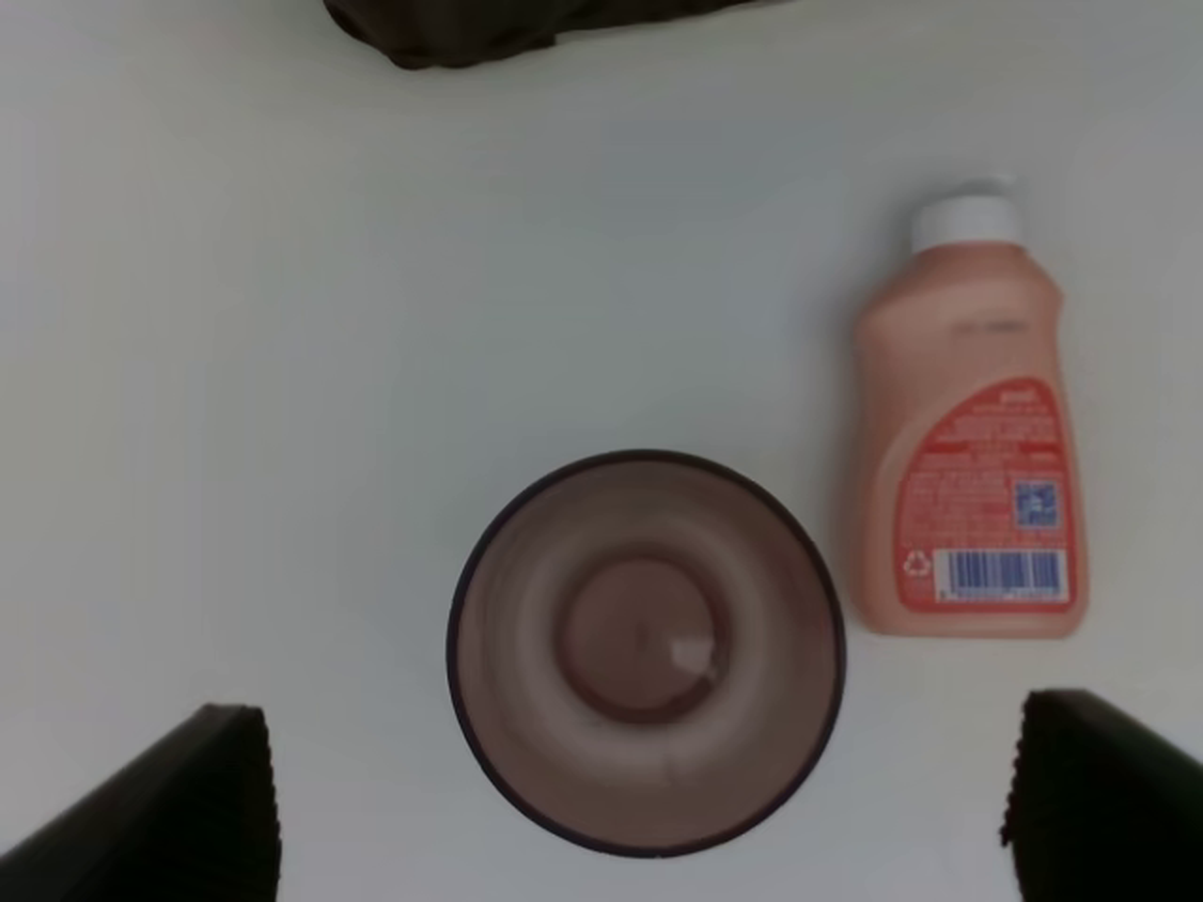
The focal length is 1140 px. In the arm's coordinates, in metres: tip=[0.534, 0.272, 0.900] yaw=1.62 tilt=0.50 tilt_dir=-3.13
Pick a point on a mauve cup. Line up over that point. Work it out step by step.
Mauve cup: pixel (645, 634)
Spot straight below the gripper: (607, 637)
Error right in the picture ≈ 0.009 m
Error up in the picture ≈ 0.001 m
Picture right, in the arm's axes = (cos(yaw), sin(yaw)) = (cos(1.62), sin(1.62)) = (-0.049, 0.999)
Picture up, in the arm's axes = (-sin(yaw), cos(yaw)) = (-0.999, -0.049)
Move = error right × picture right + error up × picture up = 0.009 × (-0.049, 0.999) + 0.001 × (-0.999, -0.049) = (-0.001, 0.009) m
New position = tip + move = (0.534, 0.272) + (-0.001, 0.009) = (0.533, 0.281) m
Length of the move = √((-0.001)² + 0.009²) = 0.009 m
Lined up before the move (within 0.02 m)? 0.009 < 0.02, so yes
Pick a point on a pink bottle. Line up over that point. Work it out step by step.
Pink bottle: pixel (970, 544)
Spot straight below the gripper: (607, 637)
Error right in the picture ≈ 0.082 m
Error up in the picture ≈ 0.023 m
Picture right, in the arm's axes = (cos(yaw), sin(yaw)) = (cos(1.62), sin(1.62)) = (-0.049, 0.999)
Picture up, in the arm's axes = (-sin(yaw), cos(yaw)) = (-0.999, -0.049)
Move = error right × picture right + error up × picture up = 0.082 × (-0.049, 0.999) + 0.023 × (-0.999, -0.049) = (-0.027, 0.081) m
New position = tip + move = (0.534, 0.272) + (-0.027, 0.081) = (0.507, 0.353) m
Length of the move = √((-0.027)² + 0.081²) = 0.085 m
Lined up before the move (within 0.02 m)? 0.085 ≥ 0.02, so no
